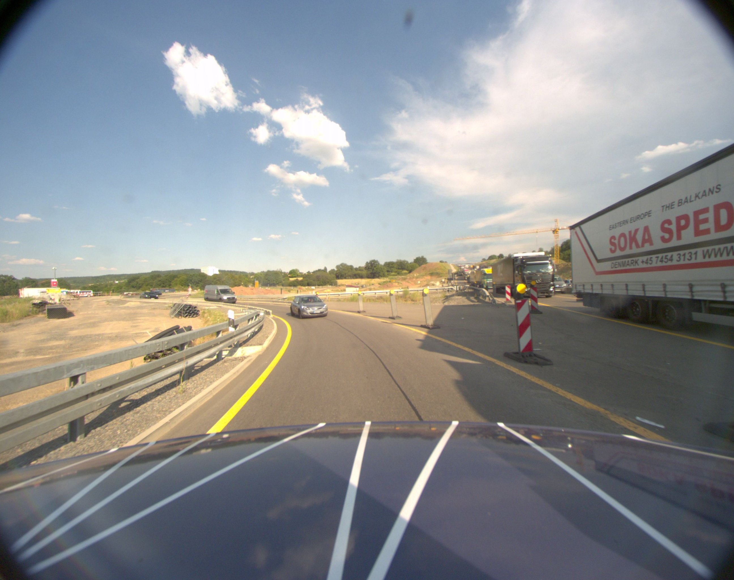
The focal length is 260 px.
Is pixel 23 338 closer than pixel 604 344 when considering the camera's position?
No

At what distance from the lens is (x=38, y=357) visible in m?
12.3

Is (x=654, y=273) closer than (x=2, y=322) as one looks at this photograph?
Yes

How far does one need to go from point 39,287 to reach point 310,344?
4137 inches

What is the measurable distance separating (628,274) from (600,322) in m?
2.12

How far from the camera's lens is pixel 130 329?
18.9 metres

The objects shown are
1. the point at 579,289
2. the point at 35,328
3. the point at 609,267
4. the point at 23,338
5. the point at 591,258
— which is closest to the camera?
the point at 609,267

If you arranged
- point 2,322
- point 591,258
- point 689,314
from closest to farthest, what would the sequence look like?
point 689,314 → point 591,258 → point 2,322

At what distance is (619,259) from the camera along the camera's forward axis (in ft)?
28.4

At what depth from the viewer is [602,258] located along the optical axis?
9.61 meters

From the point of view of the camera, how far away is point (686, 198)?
19.9 feet

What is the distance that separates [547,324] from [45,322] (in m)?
36.7

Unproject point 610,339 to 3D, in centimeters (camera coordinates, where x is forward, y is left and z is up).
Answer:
(699, -657, -125)

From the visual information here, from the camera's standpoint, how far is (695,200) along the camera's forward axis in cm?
580

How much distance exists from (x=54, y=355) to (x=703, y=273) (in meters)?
24.1

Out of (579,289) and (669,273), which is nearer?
(669,273)

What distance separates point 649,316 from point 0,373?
73.3 ft

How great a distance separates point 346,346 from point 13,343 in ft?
69.0

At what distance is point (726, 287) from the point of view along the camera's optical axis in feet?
17.3

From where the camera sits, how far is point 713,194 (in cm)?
545

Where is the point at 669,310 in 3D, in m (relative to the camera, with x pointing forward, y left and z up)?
(6.83, -7.99, -0.46)

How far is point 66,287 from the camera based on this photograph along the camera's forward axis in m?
69.0

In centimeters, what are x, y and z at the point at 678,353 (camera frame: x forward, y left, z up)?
(548, -659, -129)
